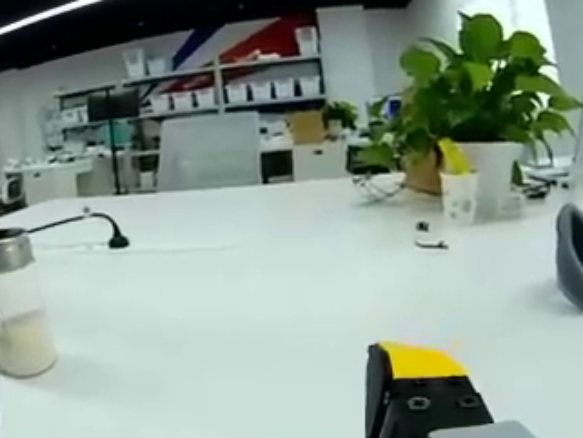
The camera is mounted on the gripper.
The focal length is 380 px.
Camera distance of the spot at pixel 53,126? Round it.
Roughly 4.57m from the viewpoint.
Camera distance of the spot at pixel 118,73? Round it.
Roughly 4.77m from the viewpoint.
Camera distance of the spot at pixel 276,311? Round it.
Roughly 0.39m from the viewpoint.
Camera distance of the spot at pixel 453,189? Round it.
Roughly 0.59m from the viewpoint.
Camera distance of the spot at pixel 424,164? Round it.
Roughly 0.88m from the viewpoint.
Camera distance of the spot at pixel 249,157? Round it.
Roughly 1.51m from the viewpoint.
